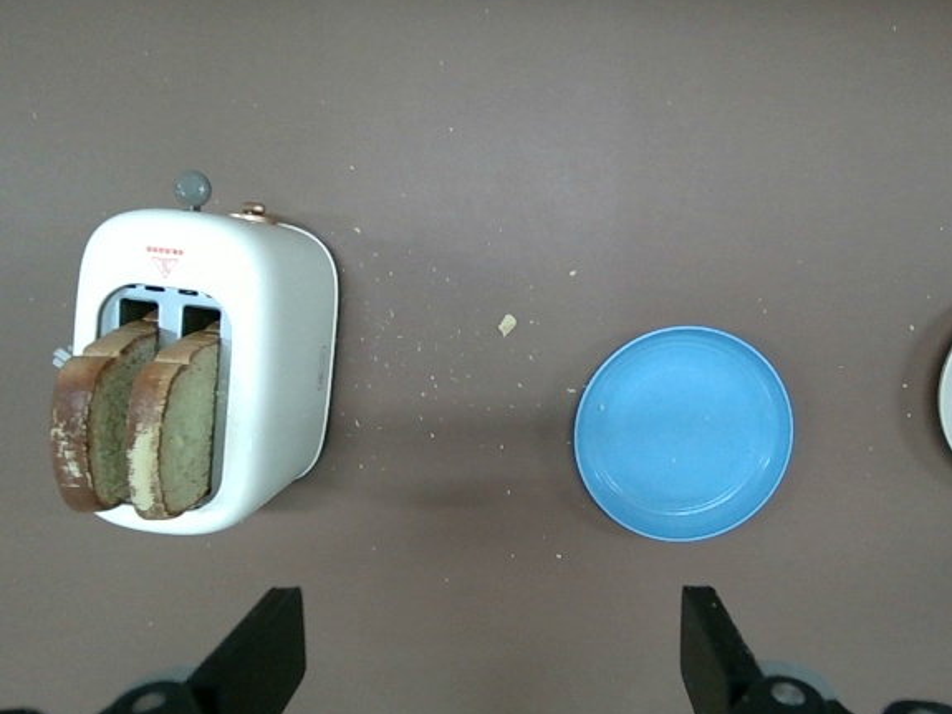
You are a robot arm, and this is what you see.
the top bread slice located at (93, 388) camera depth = 0.36 m
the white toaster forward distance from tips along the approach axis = 0.27 m
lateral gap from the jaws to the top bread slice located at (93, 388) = left: 0.24 m
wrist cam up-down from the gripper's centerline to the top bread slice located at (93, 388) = up: 0.03 m
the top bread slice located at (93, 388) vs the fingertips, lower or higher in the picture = higher
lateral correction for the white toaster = left
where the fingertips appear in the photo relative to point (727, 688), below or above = above
